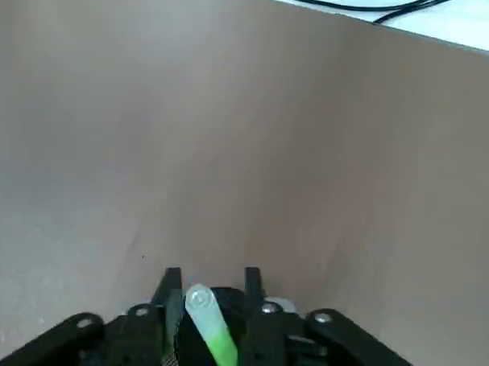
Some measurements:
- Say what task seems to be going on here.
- Possibly handling a green-and-white object
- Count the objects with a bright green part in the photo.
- There is one object with a bright green part.
- What's the depth to the spot at (x=193, y=343) in millimetres? No need to be exact.
- Approx. 244 mm.
- The spot at (x=193, y=343), left or right of the fingertips, and how much in millimetres? No need to be exact.
- Left: 22 mm.
- Hand frame: the spot at (x=193, y=343)'s up/down offset from the tool axis in millimetres? No need to be exact.
- Down: 89 mm.
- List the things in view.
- A black gripper, a pale object with a bright green part, a plain brownish-grey surface, and black cables on a white area are in view.
